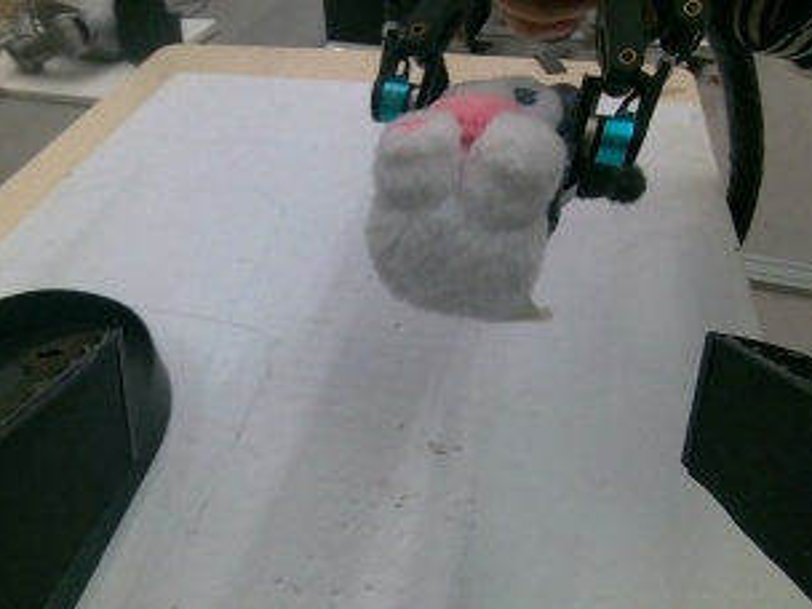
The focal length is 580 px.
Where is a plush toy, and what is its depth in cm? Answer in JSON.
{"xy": [474, 158], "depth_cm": 13.5}
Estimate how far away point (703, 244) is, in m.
0.371
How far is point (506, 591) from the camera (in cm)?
23.9
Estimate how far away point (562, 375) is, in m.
0.311
